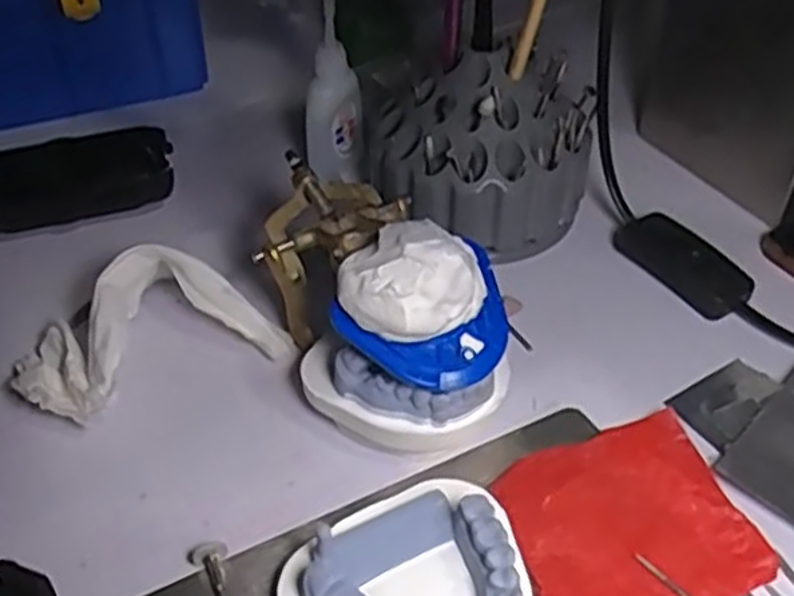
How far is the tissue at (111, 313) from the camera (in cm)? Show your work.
Opposite edges: (8, 383), (252, 304)
Actual size ≈ 10.7 cm
Apparent size = √((252 - 8)² + (383 - 304)²) = 256 px
Focal length ≈ 870 px
Distance from the camera = focal length · actual size / apparent size = 870 · 10.7 / 256 = 36.4 cm
